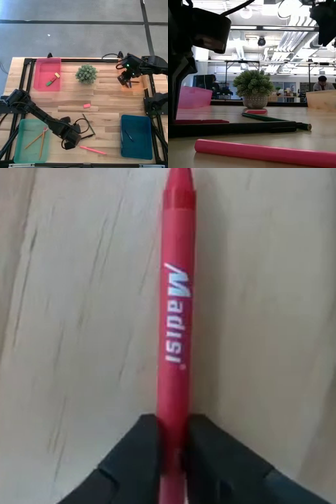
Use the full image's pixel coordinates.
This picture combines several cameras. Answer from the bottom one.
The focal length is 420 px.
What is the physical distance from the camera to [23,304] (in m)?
0.090

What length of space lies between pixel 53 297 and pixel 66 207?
0.062ft

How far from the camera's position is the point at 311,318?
0.309 ft

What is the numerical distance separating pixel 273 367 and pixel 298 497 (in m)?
0.036

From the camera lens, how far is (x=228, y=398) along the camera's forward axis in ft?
0.312

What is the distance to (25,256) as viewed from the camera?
89 mm

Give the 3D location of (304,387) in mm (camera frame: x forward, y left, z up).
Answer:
(97, -31, -12)

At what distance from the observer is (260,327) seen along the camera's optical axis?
93 millimetres

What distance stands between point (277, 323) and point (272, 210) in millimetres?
24

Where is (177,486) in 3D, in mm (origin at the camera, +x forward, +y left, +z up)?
(92, -2, -34)

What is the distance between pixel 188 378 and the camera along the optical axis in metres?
0.089

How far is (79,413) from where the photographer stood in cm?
9.5

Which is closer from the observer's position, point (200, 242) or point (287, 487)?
point (287, 487)

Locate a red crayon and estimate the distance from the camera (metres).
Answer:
(174, 297), 0.085 metres

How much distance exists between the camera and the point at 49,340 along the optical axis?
9.2 centimetres

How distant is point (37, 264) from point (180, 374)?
39 mm

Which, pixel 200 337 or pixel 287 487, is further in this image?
pixel 200 337
